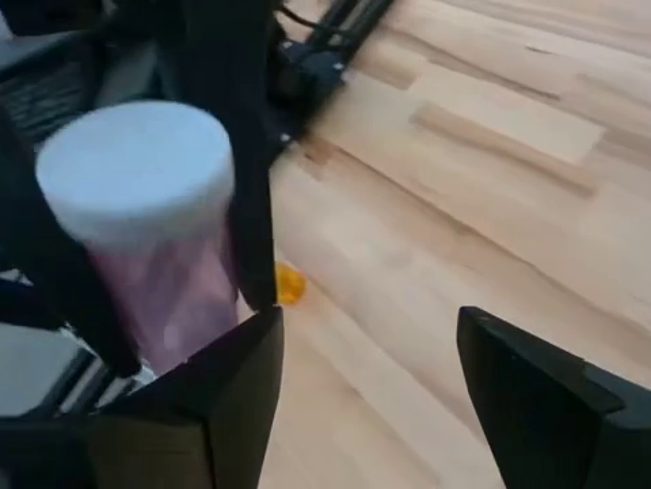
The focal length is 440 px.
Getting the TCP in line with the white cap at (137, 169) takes thirty-seven millimetres to the left and forty-five millimetres up.
